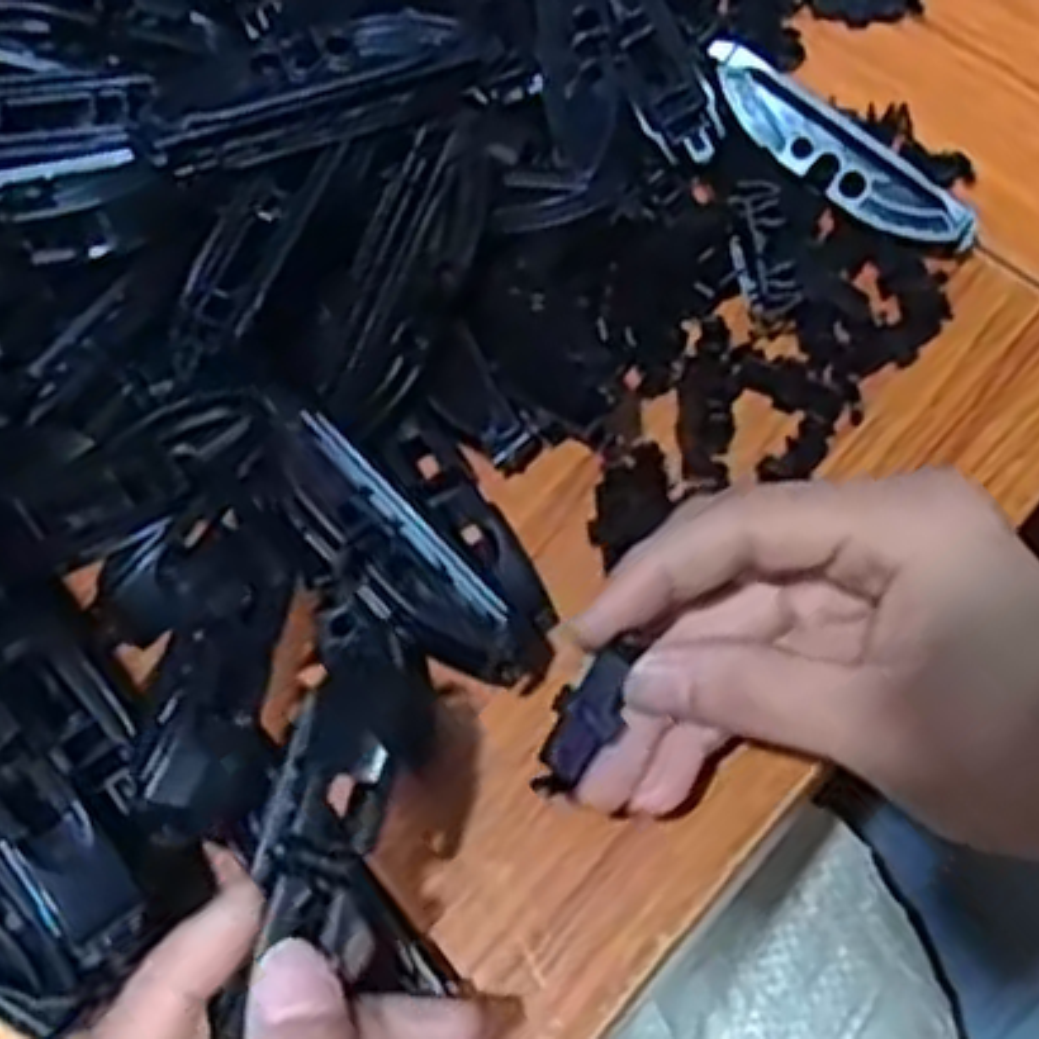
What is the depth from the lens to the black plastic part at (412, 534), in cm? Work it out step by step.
Edge pixels: (287, 416), (545, 673)
Real size across the view ≈ 8.0 cm
Size in pixels = √((545 - 287)² + (673 - 416)²) = 364 px
Focal length ≈ 1460 px
Depth = focal length · real size / size in pixels = 1460 · 8.0 / 364 = 32.1 cm
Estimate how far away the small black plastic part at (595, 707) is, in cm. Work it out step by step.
Edge pixels: (611, 642), (565, 795)
Real size across the view ≈ 3.2 cm
Size in pixels = √((611 - 565)² + (795 - 642)²) = 160 px
Depth = focal length · real size / size in pixels = 1460 · 3.2 / 160 = 29.2 cm
